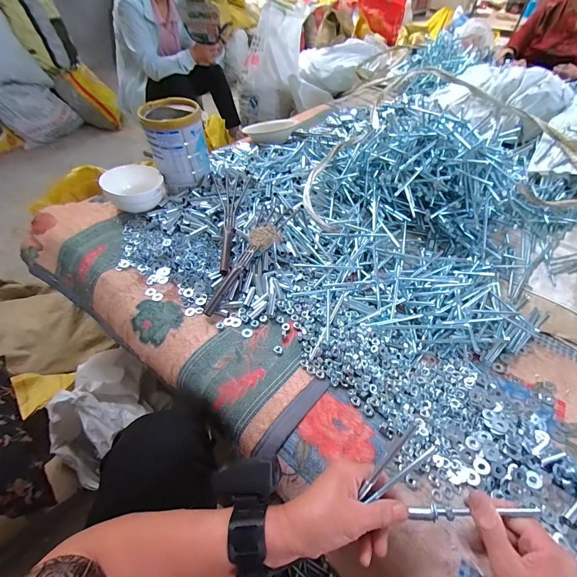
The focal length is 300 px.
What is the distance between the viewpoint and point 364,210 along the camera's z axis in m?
0.71

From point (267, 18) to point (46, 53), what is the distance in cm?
135.3

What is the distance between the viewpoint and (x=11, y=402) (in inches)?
23.06

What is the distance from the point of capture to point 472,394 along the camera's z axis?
0.46 metres

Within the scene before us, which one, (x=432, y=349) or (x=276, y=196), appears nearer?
(x=432, y=349)

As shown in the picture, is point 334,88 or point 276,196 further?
point 334,88

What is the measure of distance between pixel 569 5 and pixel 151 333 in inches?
90.94

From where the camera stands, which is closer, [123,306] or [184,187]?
[123,306]

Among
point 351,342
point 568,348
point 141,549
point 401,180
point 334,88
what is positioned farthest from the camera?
point 334,88

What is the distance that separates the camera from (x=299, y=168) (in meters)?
0.80

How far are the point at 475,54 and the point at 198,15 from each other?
3.960 ft

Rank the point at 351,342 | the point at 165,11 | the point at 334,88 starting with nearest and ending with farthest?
1. the point at 351,342
2. the point at 165,11
3. the point at 334,88

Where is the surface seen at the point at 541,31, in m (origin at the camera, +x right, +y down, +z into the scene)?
(1.286, -1.311, 1.524)

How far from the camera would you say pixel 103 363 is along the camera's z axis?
0.78 m

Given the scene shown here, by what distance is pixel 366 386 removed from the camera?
1.488 ft

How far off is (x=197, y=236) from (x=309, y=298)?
26.6 centimetres

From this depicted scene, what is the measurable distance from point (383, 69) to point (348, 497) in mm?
2045

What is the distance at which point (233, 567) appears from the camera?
27.7 centimetres

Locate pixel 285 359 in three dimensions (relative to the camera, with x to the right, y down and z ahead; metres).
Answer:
(-0.005, 0.115, 0.482)

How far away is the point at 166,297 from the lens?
0.55m

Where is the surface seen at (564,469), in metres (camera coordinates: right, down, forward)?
(0.363, 0.238, 0.394)

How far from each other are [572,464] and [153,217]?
83.1cm

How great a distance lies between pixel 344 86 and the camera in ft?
5.62
